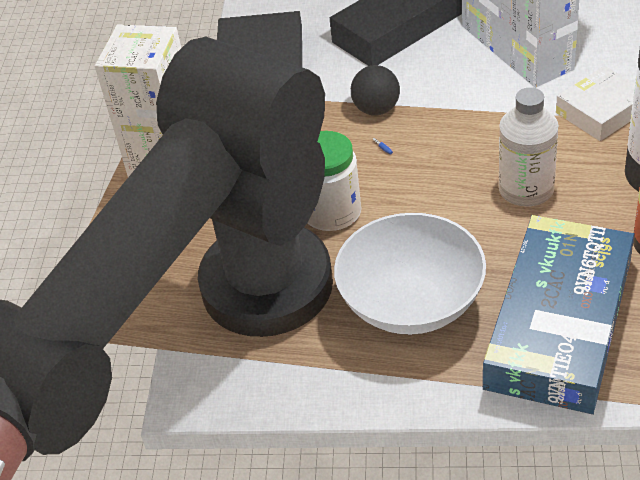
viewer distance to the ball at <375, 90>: 1.40 m
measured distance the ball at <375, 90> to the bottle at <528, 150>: 0.23 m
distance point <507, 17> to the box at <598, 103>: 0.16 m
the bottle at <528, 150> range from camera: 1.25 m
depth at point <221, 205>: 1.10 m
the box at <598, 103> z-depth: 1.37 m
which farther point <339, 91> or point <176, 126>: point <339, 91>
